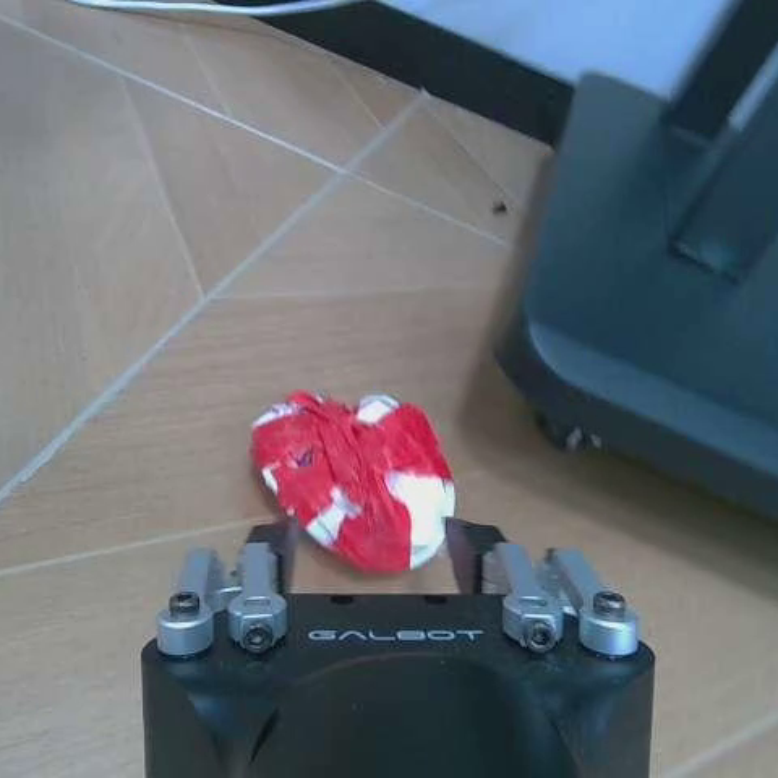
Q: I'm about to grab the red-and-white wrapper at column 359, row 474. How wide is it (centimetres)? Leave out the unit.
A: 7.6
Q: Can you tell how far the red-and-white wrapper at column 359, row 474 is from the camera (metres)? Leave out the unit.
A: 0.246
